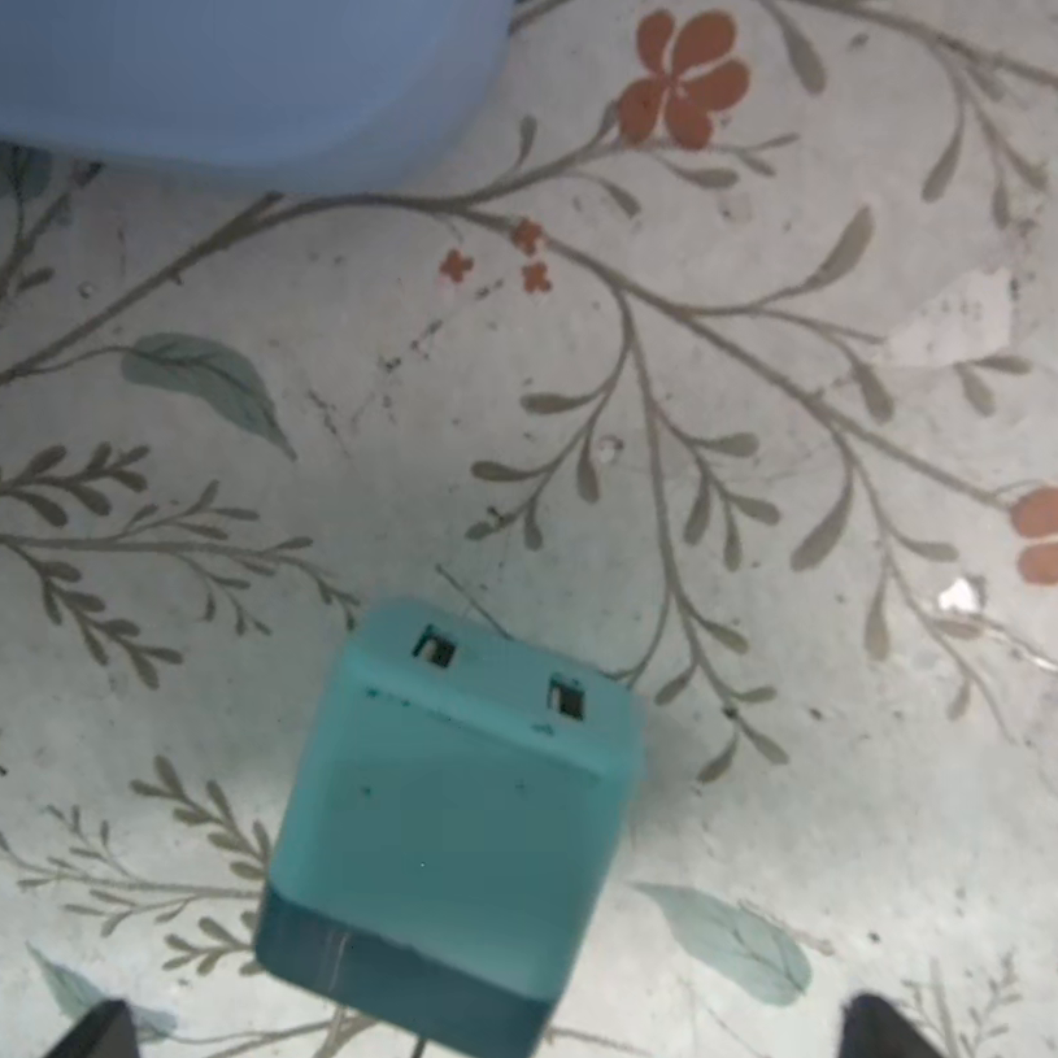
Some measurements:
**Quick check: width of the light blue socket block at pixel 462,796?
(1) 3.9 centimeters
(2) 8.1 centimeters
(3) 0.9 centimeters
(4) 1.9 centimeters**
(1)

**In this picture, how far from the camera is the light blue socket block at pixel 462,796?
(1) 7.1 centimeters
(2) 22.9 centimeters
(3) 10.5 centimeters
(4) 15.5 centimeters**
(3)

